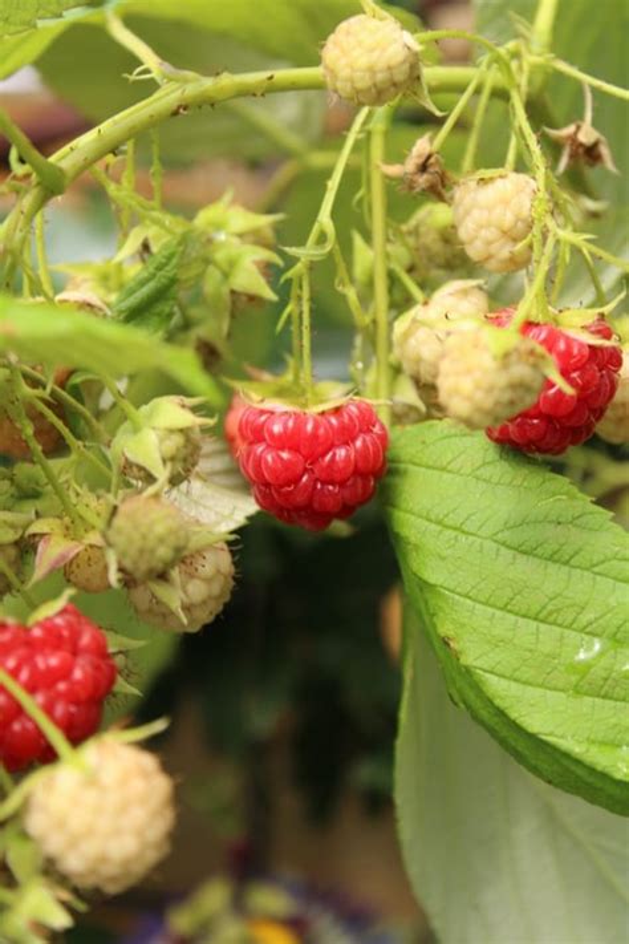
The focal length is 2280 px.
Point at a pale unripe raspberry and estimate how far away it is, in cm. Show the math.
Position in the image: (104, 815)
Opposite edges: (53, 863), (158, 762)
Apparent size = sqrt((158 - 53)**2 + (863 - 762)**2) = 146 px
Real size ~ 1.6 cm
Depth = focal length * real size / apparent size = 2280 * 1.6 / 146 = 25.0 cm
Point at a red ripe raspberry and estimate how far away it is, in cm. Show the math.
Position in the image: (312, 461)
Opposite edges: (240, 462), (384, 458)
Apparent size = sqrt((384 - 240)**2 + (462 - 458)**2) = 144 px
Real size ~ 2.0 cm
Depth = focal length * real size / apparent size = 2280 * 2.0 / 144 = 31.7 cm
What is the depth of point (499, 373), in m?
0.276
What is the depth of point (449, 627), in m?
0.308
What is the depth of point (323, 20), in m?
0.395
